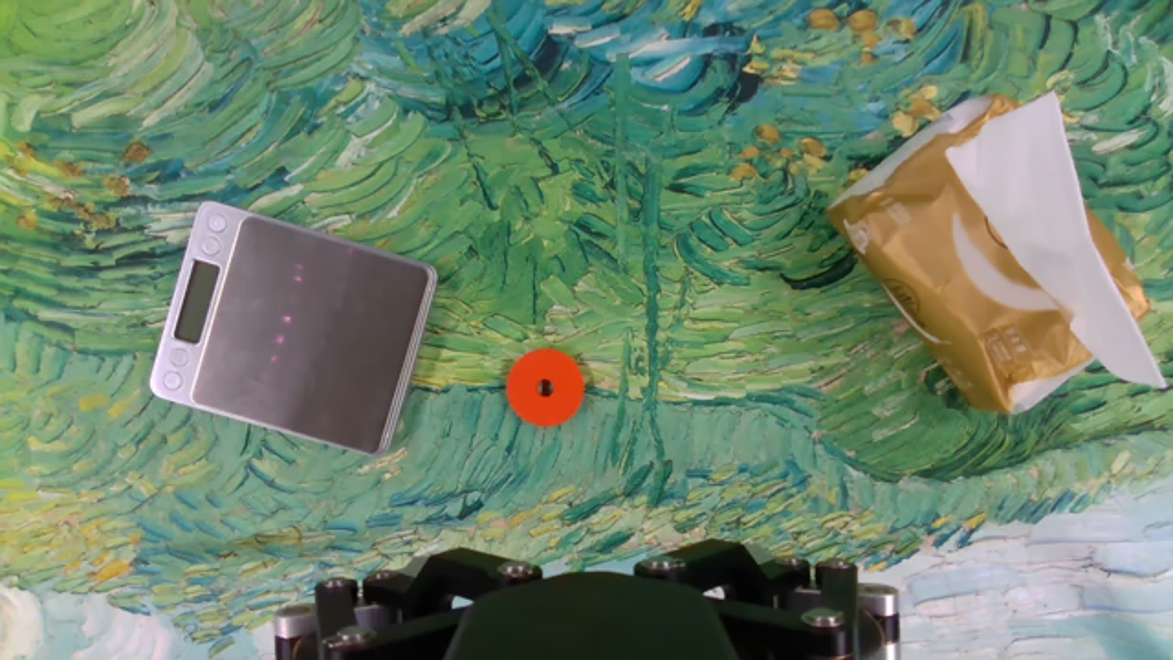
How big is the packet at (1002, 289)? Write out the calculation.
Real span ~ 14.2 cm
Endpoints: (929, 126), (1049, 394)
Apparent span = sqrt((1049 - 929)**2 + (394 - 126)**2) = 294 px
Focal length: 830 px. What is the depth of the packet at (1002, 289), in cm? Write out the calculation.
Depth = focal length * real span / apparent span = 830 * 14.2 / 294 = 40.1 cm
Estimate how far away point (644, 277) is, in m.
0.437
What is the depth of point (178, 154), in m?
0.431
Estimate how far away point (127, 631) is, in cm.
43.5
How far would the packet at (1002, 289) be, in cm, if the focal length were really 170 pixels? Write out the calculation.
Depth = focal length * real span / apparent span = 170 * 14.2 / 294 = 8.2 cm
